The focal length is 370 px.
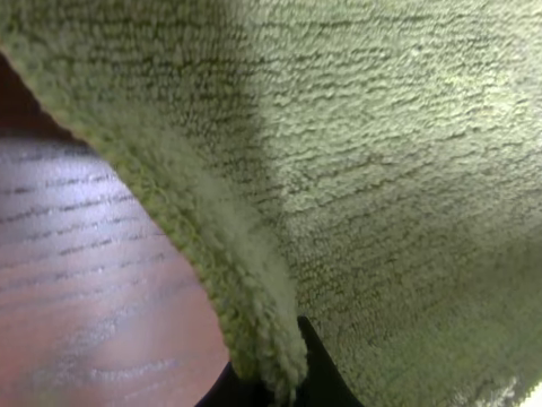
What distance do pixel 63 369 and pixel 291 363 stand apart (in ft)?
0.318

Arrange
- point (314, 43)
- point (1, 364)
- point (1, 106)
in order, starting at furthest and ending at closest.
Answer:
point (1, 364) > point (314, 43) > point (1, 106)

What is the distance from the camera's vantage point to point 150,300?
12.3 centimetres

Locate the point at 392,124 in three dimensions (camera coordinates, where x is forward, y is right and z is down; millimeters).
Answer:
(110, 37, -24)

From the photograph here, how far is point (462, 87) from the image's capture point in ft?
0.385

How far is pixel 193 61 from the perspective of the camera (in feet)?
0.246

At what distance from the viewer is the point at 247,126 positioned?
8.8cm

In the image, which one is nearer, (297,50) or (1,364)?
(297,50)

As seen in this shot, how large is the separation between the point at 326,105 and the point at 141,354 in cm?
11.8

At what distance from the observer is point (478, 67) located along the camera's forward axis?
116 mm

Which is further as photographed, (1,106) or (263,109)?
(263,109)

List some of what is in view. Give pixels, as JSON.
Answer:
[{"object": "cloth", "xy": [400, 170]}]

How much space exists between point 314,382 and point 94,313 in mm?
82

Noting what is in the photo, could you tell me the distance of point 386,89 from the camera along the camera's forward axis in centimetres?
10.2

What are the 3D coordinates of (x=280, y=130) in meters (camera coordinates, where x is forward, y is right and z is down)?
(0.093, 0.002, -0.018)

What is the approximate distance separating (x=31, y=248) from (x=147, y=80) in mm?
49

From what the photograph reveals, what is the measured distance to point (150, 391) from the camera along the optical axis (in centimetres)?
17.3

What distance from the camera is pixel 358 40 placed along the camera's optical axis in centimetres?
9.0
